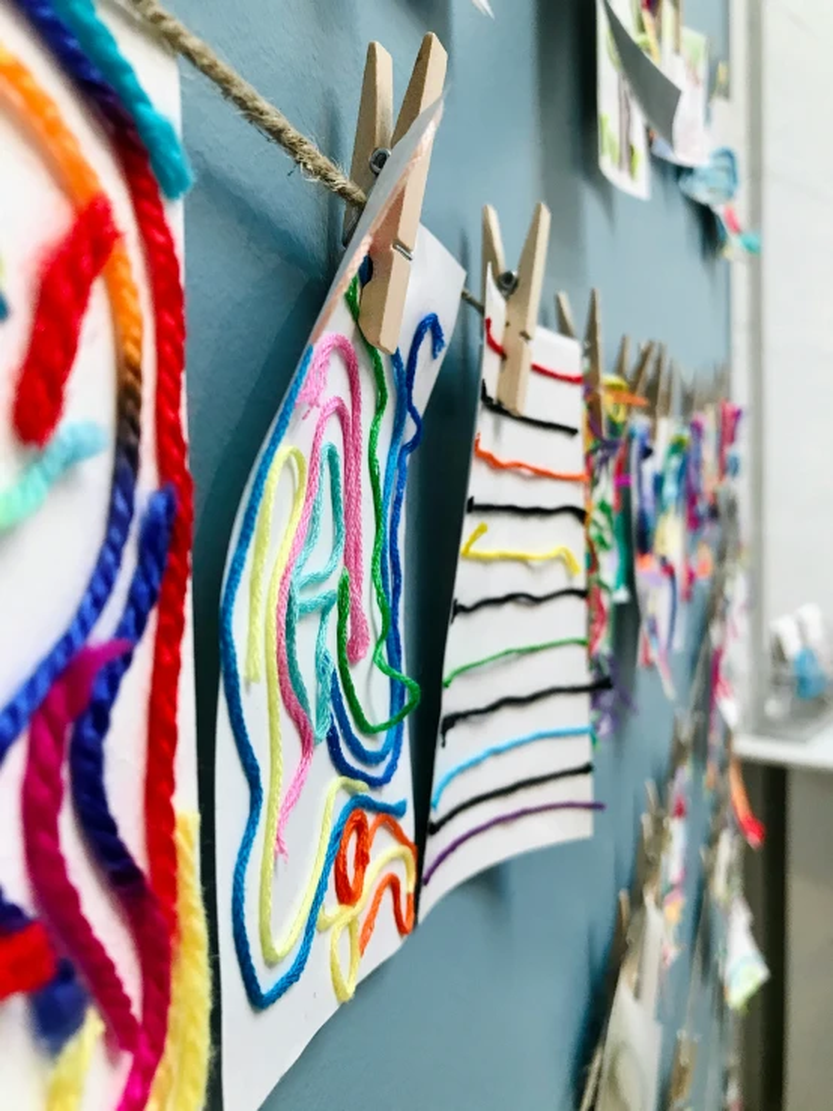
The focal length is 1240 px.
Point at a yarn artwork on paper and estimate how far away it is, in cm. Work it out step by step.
Location: (519, 629)
Edges: (501, 859), (542, 331)
Size in pixels = √((542 - 501)² + (859 - 331)²) = 530 px
Physical size ≈ 15.8 cm
Distance = focal length · physical size / size in pixels = 1240 · 15.8 / 530 = 37.0 cm
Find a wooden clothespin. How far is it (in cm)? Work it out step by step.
Location: (414, 188)
Edges: (381, 348), (426, 35)
Size in pixels = √((426 - 381)² + (348 - 35)²) = 316 px
Physical size ≈ 7.0 cm
Distance = focal length · physical size / size in pixels = 1240 · 7.0 / 316 = 27.5 cm
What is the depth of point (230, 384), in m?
0.260
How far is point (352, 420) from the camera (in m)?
0.278
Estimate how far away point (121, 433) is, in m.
0.214
